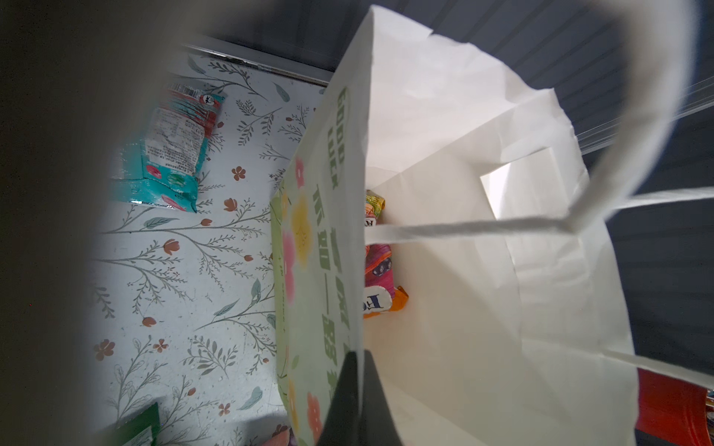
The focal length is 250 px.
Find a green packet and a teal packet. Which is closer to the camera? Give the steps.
Green packet: pixel (137, 432), depth ≈ 22.9 cm
Teal packet: pixel (160, 161), depth ≈ 25.6 cm
Comparison: 22.9 < 25.6
Closer: green packet
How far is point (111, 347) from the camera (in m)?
0.246
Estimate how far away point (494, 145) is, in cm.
17.4
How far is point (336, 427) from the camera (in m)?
0.062
